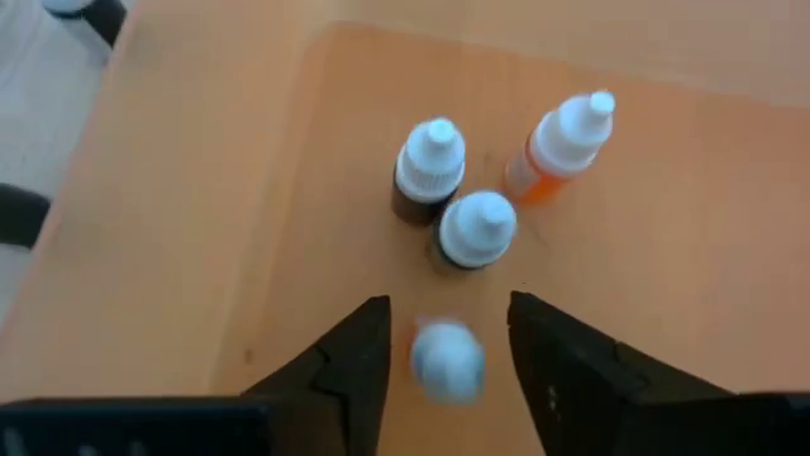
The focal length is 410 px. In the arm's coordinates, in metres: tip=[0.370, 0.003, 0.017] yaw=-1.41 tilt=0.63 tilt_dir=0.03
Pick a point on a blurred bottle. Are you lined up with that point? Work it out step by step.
Blurred bottle: pixel (447, 359)
Where the gripper would land if lowered vertically: (433, 311)
Error right in the picture ≈ -0.003 m
Error up in the picture ≈ -0.014 m
Picture right, in the arm's axes = (cos(yaw), sin(yaw)) = (cos(-1.41), sin(-1.41)) = (0.160, -0.987)
Picture up, in the arm's axes = (-sin(yaw), cos(yaw)) = (0.987, 0.160)
Move = error right × picture right + error up × picture up = -0.003 × (0.160, -0.987) + (-0.014) × (0.987, 0.160) = (-0.014, 0.001) m
New position = tip + move = (0.370, 0.003) + (-0.014, 0.001) = (0.356, 0.004) m
Distance to move = √((-0.014)² + 0.001²) = 0.014 m
Lined up (within 0.02 m)? 0.014 < 0.02, so yes
